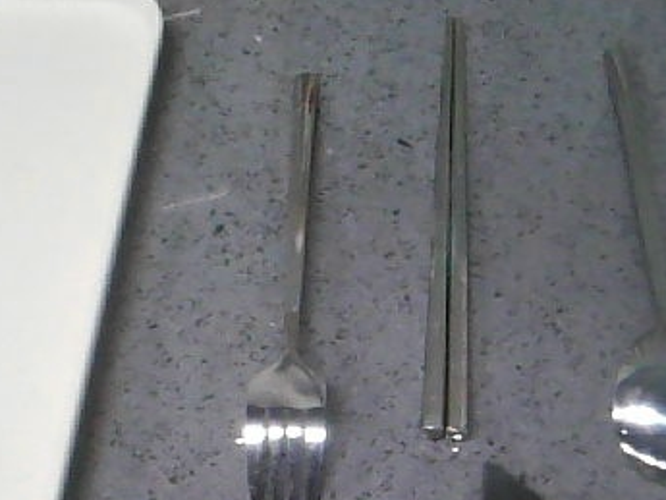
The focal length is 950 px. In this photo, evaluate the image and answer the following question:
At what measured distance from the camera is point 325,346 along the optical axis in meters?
0.305

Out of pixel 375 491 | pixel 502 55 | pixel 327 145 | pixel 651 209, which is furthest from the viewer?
pixel 502 55

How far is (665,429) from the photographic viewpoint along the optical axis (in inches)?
11.19

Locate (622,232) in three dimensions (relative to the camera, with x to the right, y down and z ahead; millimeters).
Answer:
(100, -6, 330)

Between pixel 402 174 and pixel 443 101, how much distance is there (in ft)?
0.125

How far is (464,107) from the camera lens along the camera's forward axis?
365mm

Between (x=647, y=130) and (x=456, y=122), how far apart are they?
0.230 ft

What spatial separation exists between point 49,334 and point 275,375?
75 mm

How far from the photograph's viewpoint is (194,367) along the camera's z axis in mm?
300

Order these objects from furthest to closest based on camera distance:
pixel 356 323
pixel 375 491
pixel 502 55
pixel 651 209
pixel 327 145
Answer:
pixel 502 55 → pixel 327 145 → pixel 651 209 → pixel 356 323 → pixel 375 491

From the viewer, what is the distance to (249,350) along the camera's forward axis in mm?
304

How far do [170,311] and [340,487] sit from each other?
8.3 cm

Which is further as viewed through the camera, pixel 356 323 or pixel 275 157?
pixel 275 157

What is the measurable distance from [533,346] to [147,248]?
134mm

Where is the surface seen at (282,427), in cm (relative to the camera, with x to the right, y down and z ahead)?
(-1.5, 5.4, 28.5)

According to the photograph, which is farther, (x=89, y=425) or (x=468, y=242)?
(x=468, y=242)

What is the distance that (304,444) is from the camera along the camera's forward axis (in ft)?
0.926

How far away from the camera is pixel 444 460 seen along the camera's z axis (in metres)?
0.281

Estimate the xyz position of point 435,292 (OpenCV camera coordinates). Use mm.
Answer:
(34, 14, 313)

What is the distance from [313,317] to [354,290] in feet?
0.056

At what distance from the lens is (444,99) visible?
0.366 meters

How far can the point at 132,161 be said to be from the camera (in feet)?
1.098

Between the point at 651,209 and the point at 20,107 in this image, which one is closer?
the point at 651,209
